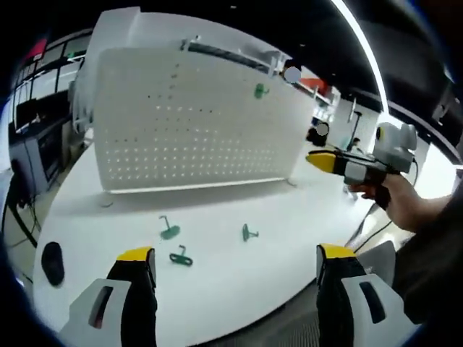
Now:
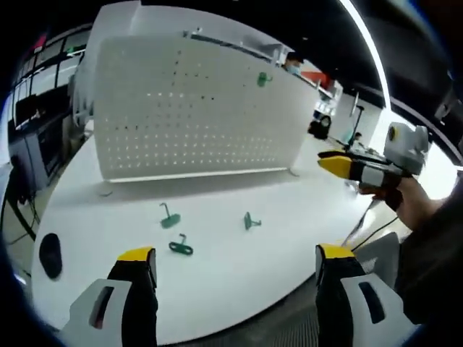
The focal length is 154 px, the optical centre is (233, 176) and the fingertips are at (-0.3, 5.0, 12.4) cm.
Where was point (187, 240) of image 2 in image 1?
[186, 251]
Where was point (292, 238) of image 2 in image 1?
[290, 247]
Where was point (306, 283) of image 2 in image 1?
[305, 289]
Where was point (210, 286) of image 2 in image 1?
[210, 295]
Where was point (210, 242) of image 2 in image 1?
[209, 253]
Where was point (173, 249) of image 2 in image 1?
[173, 260]
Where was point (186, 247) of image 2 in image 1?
[186, 258]
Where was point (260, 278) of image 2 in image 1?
[258, 287]
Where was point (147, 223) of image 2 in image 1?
[147, 234]
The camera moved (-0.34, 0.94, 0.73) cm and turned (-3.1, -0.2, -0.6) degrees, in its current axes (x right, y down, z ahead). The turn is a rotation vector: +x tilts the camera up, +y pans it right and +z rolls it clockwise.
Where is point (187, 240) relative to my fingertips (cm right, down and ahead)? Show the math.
In image 1: (186, 251)
Lens distortion: too large to triangulate
Estimated depth ≈ 26.7 cm
Right of the camera ≈ -8.9 cm
Down from the camera ≈ 12.1 cm
Offset = (right, down, depth) - fingertips = (-8.9, 12.1, 26.7) - (-0.3, 5.0, 12.4) = (-8.6, 7.1, 14.3) cm
Would the fingertips close on that exact spot? no
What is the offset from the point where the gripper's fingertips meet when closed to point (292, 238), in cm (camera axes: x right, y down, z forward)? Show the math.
In image 1: (290, 247)
Lens distortion: too large to triangulate
Estimated depth ≈ 32.5 cm
Right of the camera ≈ 13.9 cm
Down from the camera ≈ 14.7 cm
Offset = (right, down, depth) - fingertips = (13.9, 14.7, 32.5) - (-0.3, 5.0, 12.4) = (14.2, 9.7, 20.1) cm
Would the fingertips close on that exact spot? no
